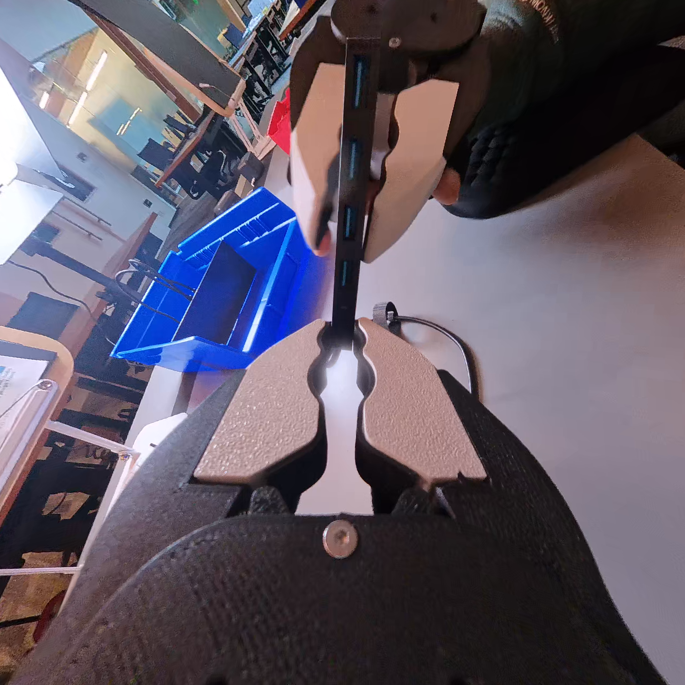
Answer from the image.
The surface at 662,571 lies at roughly 121 mm from the camera.
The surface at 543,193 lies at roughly 235 mm from the camera.
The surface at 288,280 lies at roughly 357 mm from the camera.
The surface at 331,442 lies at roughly 252 mm from the camera.
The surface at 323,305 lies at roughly 347 mm from the camera.
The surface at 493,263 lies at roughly 235 mm from the camera.
